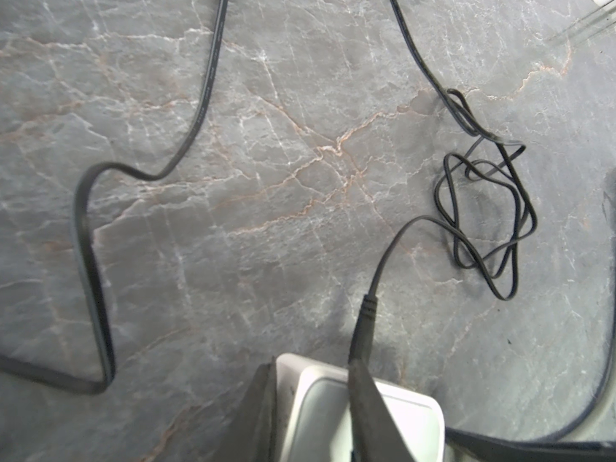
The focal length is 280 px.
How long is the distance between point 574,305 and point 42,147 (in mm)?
336

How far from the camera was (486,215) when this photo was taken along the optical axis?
0.193 meters

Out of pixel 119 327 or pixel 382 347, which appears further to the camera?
pixel 382 347

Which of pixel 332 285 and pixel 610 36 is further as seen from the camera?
pixel 610 36

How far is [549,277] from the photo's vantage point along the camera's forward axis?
0.218 meters

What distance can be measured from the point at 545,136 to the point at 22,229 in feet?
1.165

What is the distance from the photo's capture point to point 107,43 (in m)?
0.100

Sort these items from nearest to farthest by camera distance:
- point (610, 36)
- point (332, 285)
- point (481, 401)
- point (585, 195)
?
point (332, 285), point (481, 401), point (585, 195), point (610, 36)

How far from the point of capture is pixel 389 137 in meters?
0.161

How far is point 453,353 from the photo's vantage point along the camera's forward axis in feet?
0.516

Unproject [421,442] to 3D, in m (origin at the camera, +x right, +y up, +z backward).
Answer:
(0.042, -0.074, -0.110)

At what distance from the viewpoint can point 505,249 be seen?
0.648 ft

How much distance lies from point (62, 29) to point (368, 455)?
0.491 feet

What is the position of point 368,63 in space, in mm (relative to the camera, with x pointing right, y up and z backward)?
(35, 91, -163)

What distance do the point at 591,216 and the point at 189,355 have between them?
36.2 cm

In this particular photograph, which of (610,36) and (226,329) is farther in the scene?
(610,36)

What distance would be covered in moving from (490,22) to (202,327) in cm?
31.7

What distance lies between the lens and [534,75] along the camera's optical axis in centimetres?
26.8

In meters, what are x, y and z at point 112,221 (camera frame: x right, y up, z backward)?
(-0.065, 0.003, -0.093)

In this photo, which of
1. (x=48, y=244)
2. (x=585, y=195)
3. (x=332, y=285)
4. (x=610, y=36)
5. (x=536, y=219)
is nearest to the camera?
(x=48, y=244)

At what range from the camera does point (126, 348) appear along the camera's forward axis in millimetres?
90

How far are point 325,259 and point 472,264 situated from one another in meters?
0.105

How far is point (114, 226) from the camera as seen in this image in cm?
9.4
